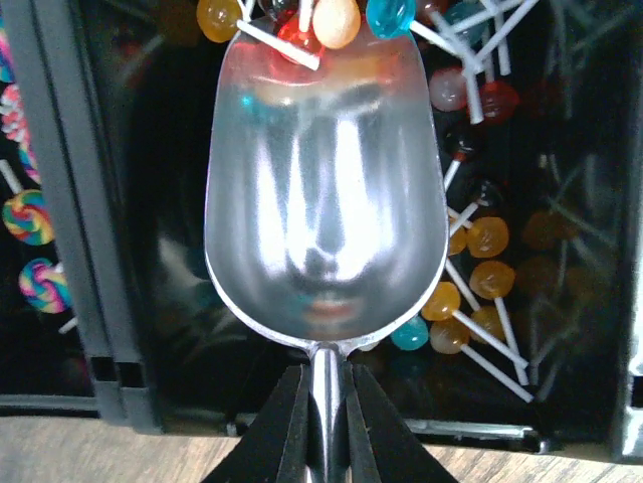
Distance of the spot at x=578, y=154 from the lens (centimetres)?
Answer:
approximately 8.7 centimetres
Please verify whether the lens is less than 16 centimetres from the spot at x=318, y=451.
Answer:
yes
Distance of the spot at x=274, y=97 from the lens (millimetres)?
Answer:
approximately 114 millimetres
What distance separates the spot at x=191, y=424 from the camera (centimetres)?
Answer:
approximately 11.1 centimetres
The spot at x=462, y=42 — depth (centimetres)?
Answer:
approximately 12.0 centimetres
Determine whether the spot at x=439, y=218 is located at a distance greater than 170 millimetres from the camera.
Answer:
no
